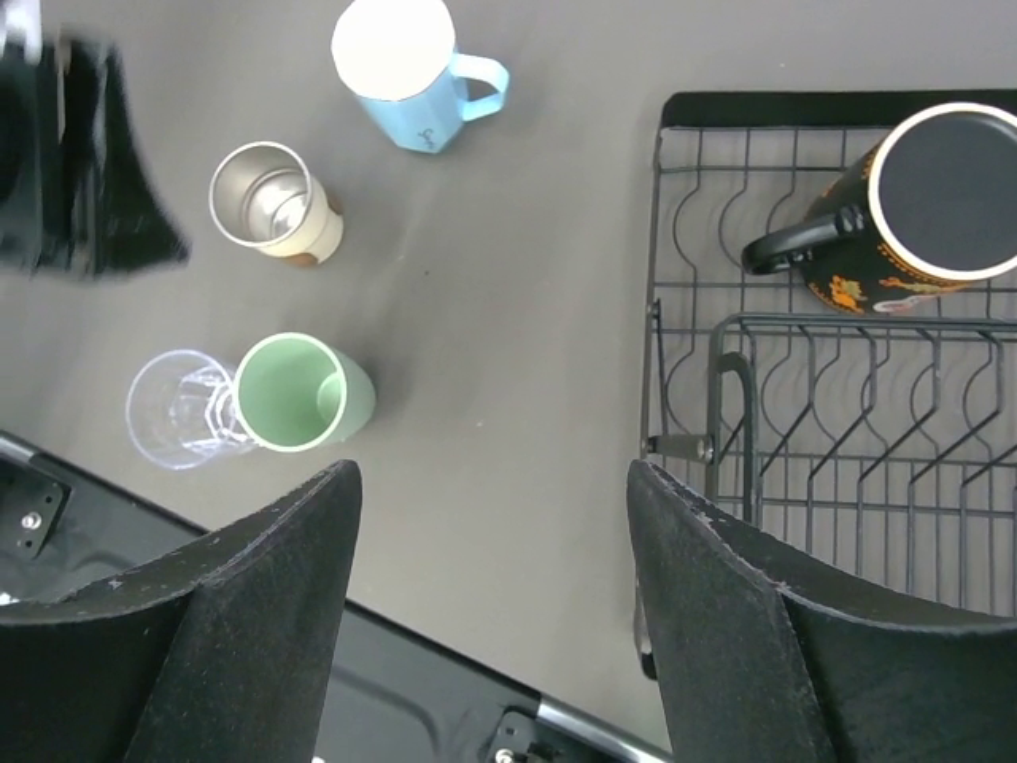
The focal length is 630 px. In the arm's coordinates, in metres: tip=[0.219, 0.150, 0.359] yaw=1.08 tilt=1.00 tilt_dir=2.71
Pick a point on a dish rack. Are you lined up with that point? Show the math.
Dish rack: at (699, 175)
Spot straight below the gripper: (540, 466)
Error right in the image ≈ 0.125 m
Error up in the image ≈ 0.224 m
Image right, in the arm's axes = (cos(yaw), sin(yaw)) = (cos(1.08), sin(1.08)) = (0.471, 0.882)
Image up, in the arm's axes = (-sin(yaw), cos(yaw)) = (-0.882, 0.471)
Move = error right × image right + error up × image up = 0.125 × (0.471, 0.882) + 0.224 × (-0.882, 0.471) = (-0.139, 0.216) m
Target = tip + move = (0.219, 0.150) + (-0.139, 0.216) = (0.080, 0.366) m
Distance to move = √((-0.139)² + 0.216²) = 0.257 m
Lined up (within 0.02 m)? 0.257 ≥ 0.02, so no
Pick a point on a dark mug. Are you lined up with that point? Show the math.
Dark mug: at (938, 199)
Spot straight below the gripper: (540, 466)
Error right in the image ≈ 0.230 m
Error up in the image ≈ 0.150 m
Image right, in the arm's axes = (cos(yaw), sin(yaw)) = (cos(1.08), sin(1.08)) = (0.471, 0.882)
Image up, in the arm's axes = (-sin(yaw), cos(yaw)) = (-0.882, 0.471)
Move = error right × image right + error up × image up = 0.230 × (0.471, 0.882) + 0.150 × (-0.882, 0.471) = (-0.024, 0.274) m
Target = tip + move = (0.219, 0.150) + (-0.024, 0.274) = (0.195, 0.424) m
Distance to move = √((-0.024)² + 0.274²) = 0.275 m
Lined up (within 0.02 m)? 0.275 ≥ 0.02, so no
